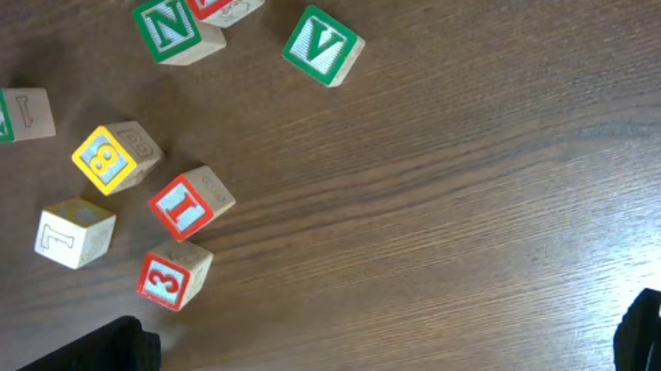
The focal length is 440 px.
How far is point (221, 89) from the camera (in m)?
0.27
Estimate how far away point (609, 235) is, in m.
0.26
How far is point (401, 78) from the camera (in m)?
0.25
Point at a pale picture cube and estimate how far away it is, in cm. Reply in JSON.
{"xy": [323, 47], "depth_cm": 22.4}
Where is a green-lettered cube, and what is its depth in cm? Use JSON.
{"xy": [181, 40], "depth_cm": 23.2}
